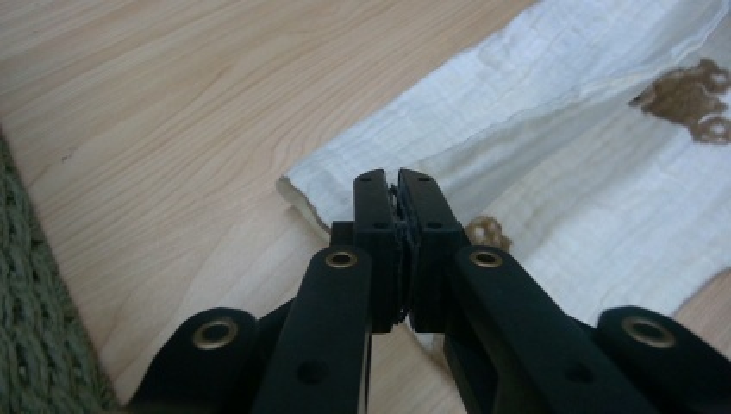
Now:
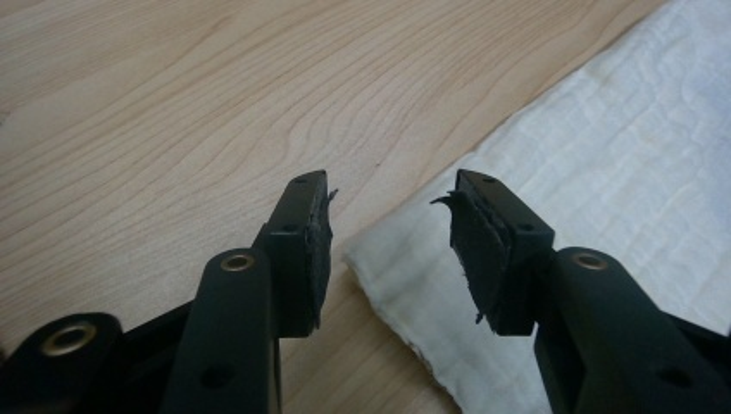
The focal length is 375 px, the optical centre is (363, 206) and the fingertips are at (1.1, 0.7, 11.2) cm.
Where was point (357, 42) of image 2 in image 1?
[327, 76]
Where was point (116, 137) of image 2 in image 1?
[149, 160]
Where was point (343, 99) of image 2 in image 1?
[315, 121]
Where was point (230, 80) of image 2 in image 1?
[230, 112]
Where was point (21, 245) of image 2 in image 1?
[86, 239]
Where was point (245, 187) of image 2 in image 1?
[242, 189]
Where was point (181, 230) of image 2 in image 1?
[196, 222]
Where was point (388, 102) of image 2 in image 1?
[350, 121]
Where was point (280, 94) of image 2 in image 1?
[267, 120]
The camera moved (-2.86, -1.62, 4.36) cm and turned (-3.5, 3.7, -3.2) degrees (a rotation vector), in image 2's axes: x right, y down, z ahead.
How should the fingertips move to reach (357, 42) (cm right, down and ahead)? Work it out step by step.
Same point in image 1: (327, 76)
Lens distortion: small
Without the rotation = (327, 76) rotated by (3.5, -3.7, 3.2) degrees = (309, 46)
Disparity in x = 309 − 357 = -48 px
Pixels from centre = 309 − 363 = -54 px
Depth = (focal length × move right − pixels from centre × move ahead) / disparity = (375 × (-2.86) − (-54) × 4.36) / (-48) = (-1072.5 − (-235.44)) / (-48) = -837.06 / (-48) = 17.4 cm
Right of the camera = (x − centre x) × depth / focal length = (357 − 363) × 17.4 / 375 = -0.3 cm
Down from the camera = (y − centre y) × depth / focal length = (42 − 206) × 17.4 / 375 = -7.6 cm
From the fingertips = (right, down, depth) − fingertips = (-0.3, -7.6, 17.4) − (1.1, 0.7, 11.2) = (-1.4, -8.3, 6.2) cm
Is that point where the fingertips would close? no
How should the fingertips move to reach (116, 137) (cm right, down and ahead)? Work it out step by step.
Same point in image 1: (149, 160)
Lens distortion: small
Without the rotation = (149, 160) rotated by (3.5, -3.7, 3.2) degrees = (117, 121)
Disparity in y = 121 − 137 = -16 px
Pixels from centre = 121 − 206 = -85 px
Depth = (focal length × move down − pixels from centre × move ahead) / disparity = (375 × (-1.62) − (-85) × 4.36) / (-16) = (-607.5 − (-370.6)) / (-16) = -236.9 / (-16) = 14.8 cm
Right of the camera ≈ -9.9 cm
Down from the camera ≈ -2.8 cm
From the fingertips = (right, down, depth) − fingertips = (-9.9, -2.8, 14.8) − (1.1, 0.7, 11.2) = (-11.0, -3.5, 3.6) cm
Is that point where the fingertips would close? no
